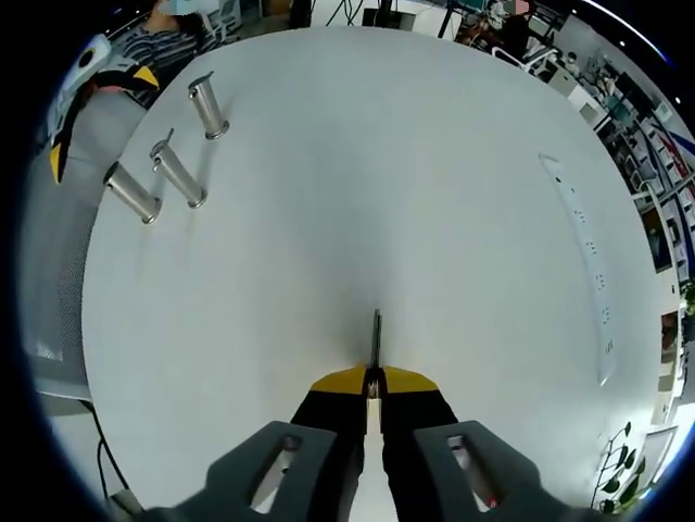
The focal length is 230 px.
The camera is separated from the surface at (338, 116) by 0.181 m.
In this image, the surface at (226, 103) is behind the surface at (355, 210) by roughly 0.028 m.
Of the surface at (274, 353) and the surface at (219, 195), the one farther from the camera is the surface at (219, 195).
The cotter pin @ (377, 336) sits 0.130 m from the camera.
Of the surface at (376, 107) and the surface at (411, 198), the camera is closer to the surface at (411, 198).
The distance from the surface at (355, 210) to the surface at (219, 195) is 0.106 m.
